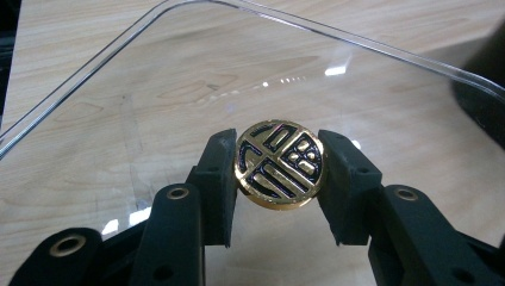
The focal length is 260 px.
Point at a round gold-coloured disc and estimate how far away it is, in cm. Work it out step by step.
Position in the image: (279, 154)
Edge pixels: (279, 120), (279, 209)
Apparent size = 209 - 120 = 89 px
Physical size ~ 3.4 cm
Distance = focal length * physical size / apparent size = 260 * 3.4 / 89 = 9.9 cm
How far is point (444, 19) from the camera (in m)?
0.26
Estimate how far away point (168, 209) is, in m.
0.07
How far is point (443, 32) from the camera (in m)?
0.24
